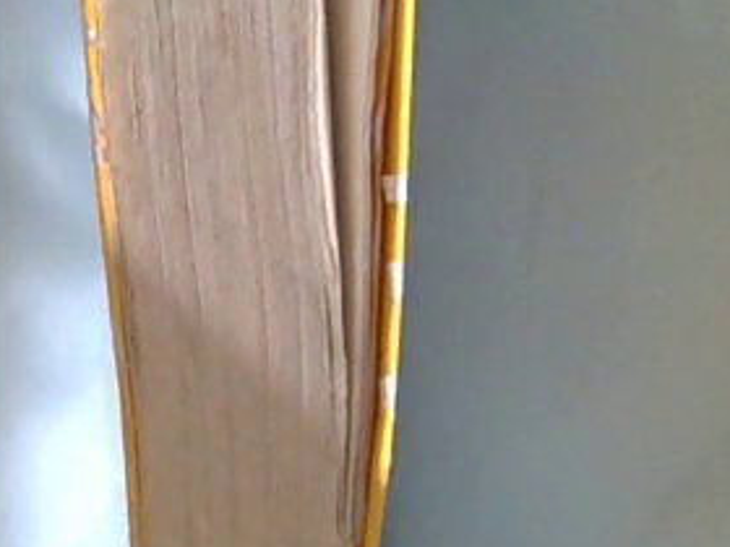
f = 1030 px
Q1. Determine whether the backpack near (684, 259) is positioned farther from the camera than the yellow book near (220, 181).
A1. Yes

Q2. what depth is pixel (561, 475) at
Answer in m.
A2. 0.233 m

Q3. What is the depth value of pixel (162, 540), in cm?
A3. 6.4 cm

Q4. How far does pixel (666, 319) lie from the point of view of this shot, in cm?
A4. 23.0 cm

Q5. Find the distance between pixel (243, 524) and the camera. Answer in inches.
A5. 2.5 in

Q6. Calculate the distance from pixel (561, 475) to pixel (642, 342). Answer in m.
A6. 0.034 m

